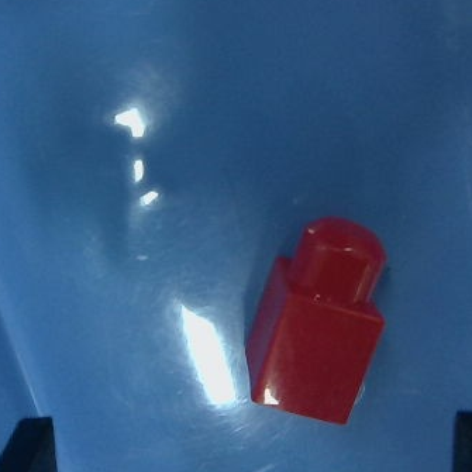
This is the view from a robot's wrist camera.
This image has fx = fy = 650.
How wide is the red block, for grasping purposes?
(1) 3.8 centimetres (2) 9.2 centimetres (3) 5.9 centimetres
(1) 3.8 centimetres
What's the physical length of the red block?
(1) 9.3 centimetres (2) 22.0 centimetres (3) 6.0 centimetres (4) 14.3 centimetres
(3) 6.0 centimetres
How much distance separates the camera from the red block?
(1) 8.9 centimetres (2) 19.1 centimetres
(2) 19.1 centimetres
